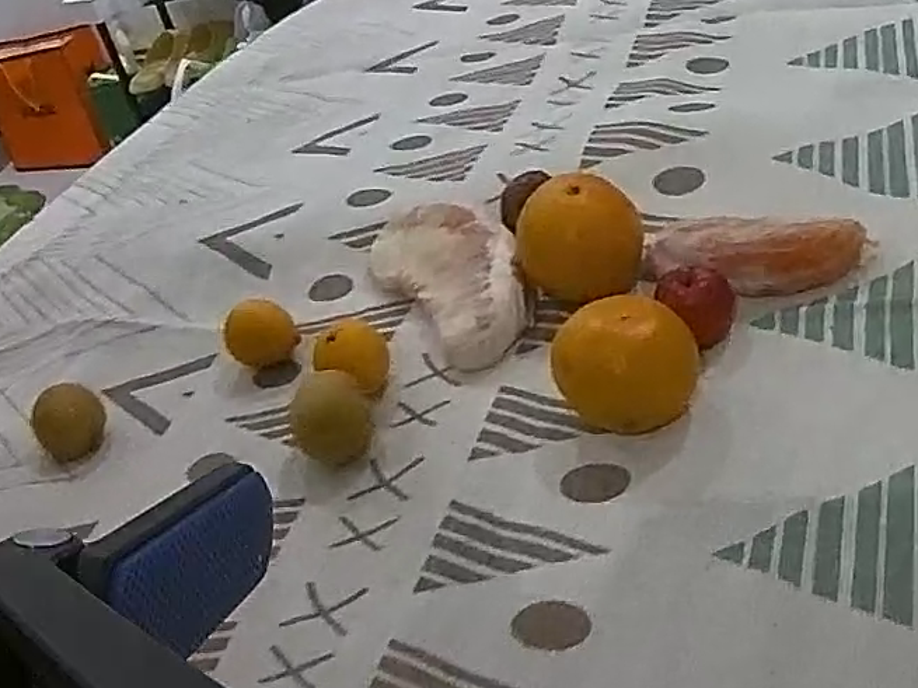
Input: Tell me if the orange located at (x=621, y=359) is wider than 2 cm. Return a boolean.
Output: True
